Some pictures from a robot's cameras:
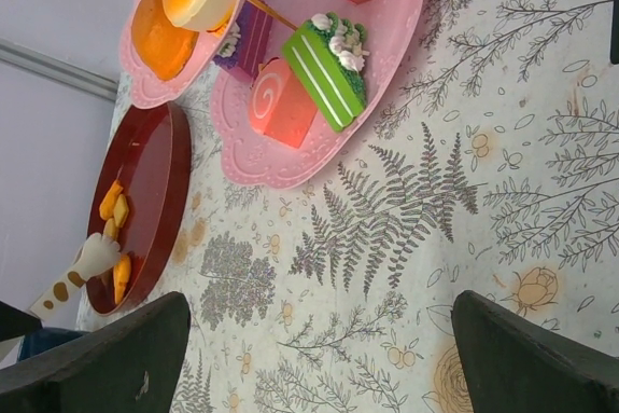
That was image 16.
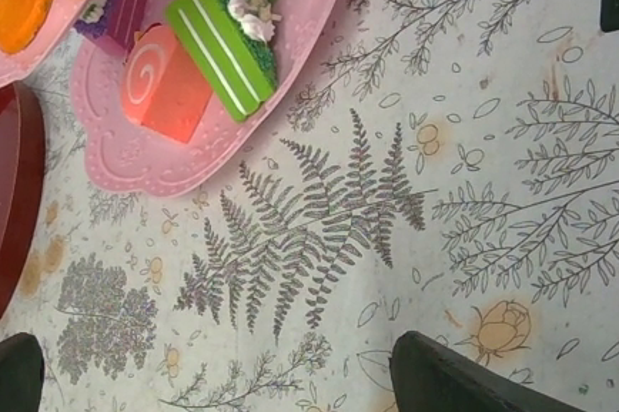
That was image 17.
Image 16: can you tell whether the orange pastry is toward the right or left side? Left.
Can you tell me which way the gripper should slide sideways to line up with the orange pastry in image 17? Left.
